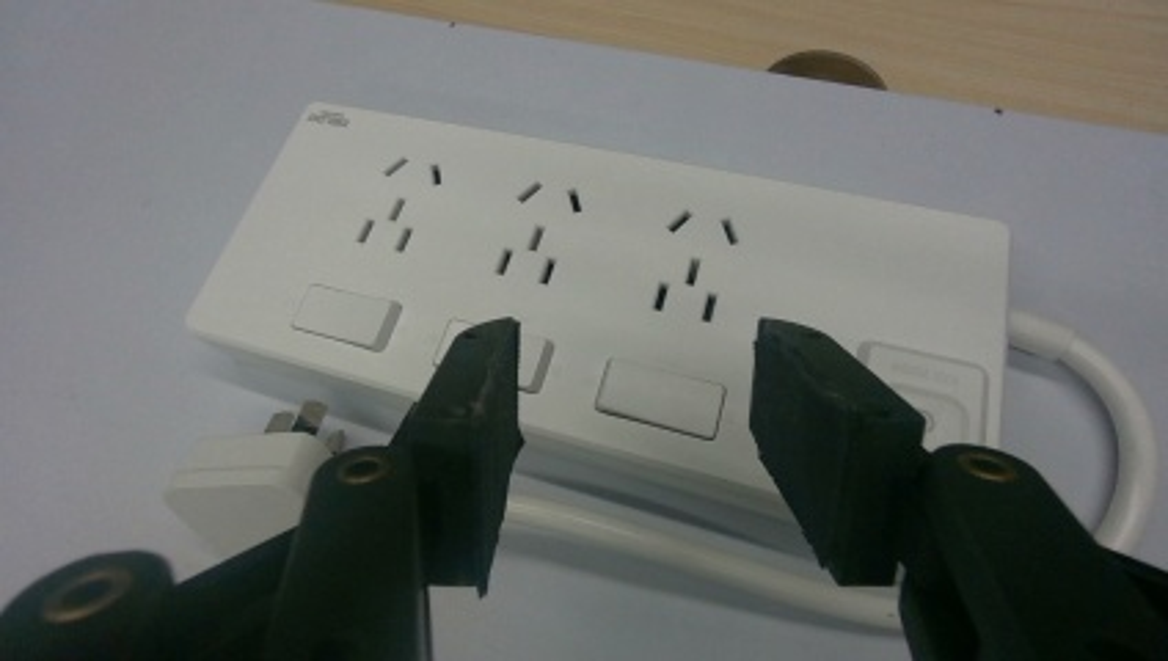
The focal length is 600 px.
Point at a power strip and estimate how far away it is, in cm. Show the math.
Pixel: (428, 227)
Opposite edges: (226, 247), (1001, 388)
Apparent span = √((1001 - 226)² + (388 - 247)²) = 788 px
Physical span ≈ 21.0 cm
Distance = focal length · physical span / apparent span = 600 · 21.0 / 788 = 16.0 cm
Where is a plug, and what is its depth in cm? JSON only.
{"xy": [238, 488], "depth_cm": 13.6}
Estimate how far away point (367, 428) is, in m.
0.177
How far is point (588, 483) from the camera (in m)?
0.161
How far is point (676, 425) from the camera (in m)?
0.141
